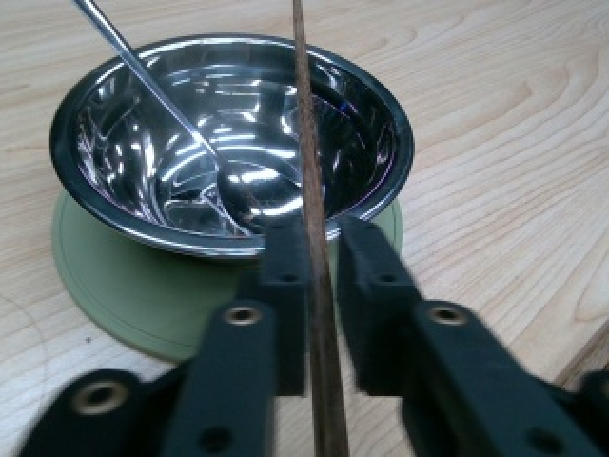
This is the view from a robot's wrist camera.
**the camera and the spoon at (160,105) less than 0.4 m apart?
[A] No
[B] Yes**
[B]

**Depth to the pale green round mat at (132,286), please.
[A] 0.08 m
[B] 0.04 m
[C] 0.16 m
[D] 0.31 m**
[C]

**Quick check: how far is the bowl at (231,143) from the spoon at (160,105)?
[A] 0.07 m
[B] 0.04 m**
[B]

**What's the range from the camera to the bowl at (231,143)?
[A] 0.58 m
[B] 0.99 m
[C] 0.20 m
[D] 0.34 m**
[C]

